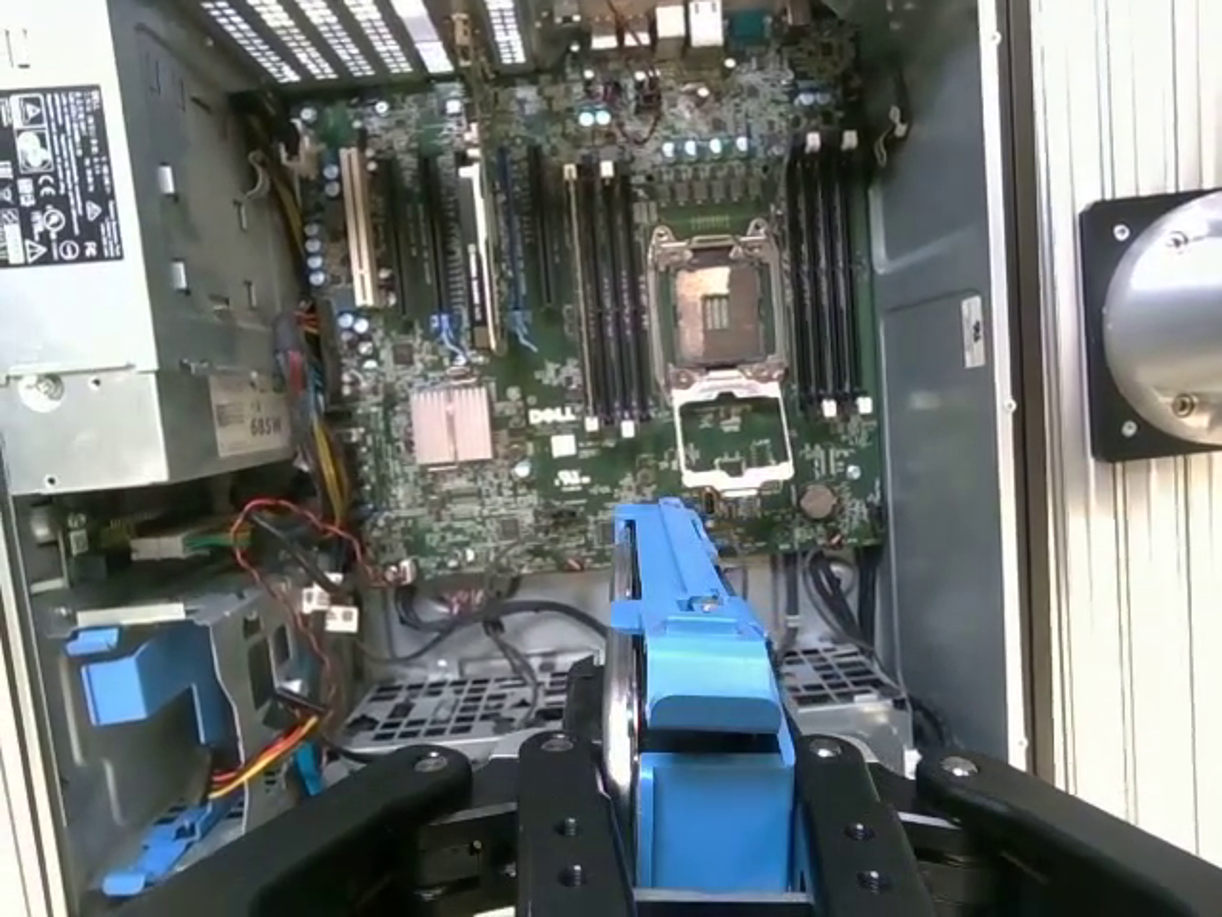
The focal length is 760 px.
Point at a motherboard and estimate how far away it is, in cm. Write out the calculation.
Pixel: (592, 277)
Edge pixels: (324, 326), (868, 278)
Apparent size = √((868 - 324)² + (326 - 278)²) = 546 px
Physical size ≈ 31.9 cm
Distance = focal length × physical size / apparent size = 760 × 31.9 / 546 = 44.4 cm
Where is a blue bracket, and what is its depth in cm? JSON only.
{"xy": [128, 686], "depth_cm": 31.7}
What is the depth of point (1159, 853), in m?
0.089
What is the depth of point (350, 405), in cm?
44.5
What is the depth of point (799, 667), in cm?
44.7
